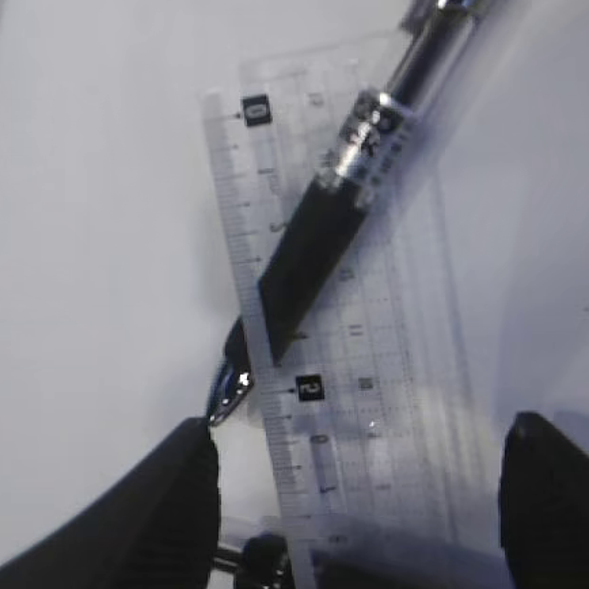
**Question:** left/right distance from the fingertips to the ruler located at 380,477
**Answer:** 0.5 centimetres to the right

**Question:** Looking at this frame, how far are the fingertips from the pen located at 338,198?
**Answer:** ~4.2 centimetres

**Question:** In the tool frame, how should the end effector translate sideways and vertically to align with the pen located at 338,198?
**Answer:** 0.2 centimetres to the left / 4.0 centimetres up

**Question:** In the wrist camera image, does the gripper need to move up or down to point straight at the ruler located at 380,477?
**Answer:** down

